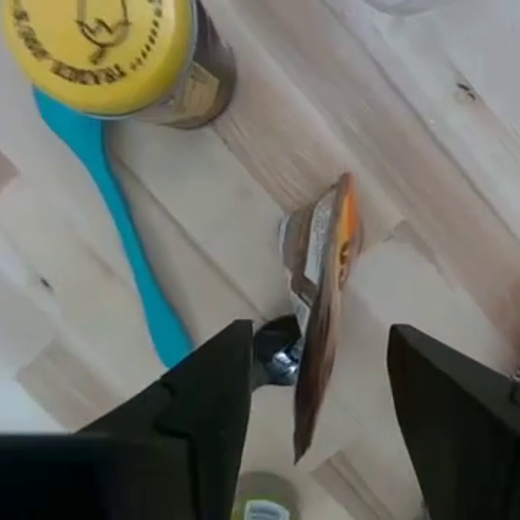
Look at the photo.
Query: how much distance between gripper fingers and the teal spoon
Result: About 16.9 centimeters.
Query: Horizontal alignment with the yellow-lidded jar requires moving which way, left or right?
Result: For the yellow-lidded jar, it's left.
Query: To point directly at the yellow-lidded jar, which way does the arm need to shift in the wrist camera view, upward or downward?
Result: It's up.
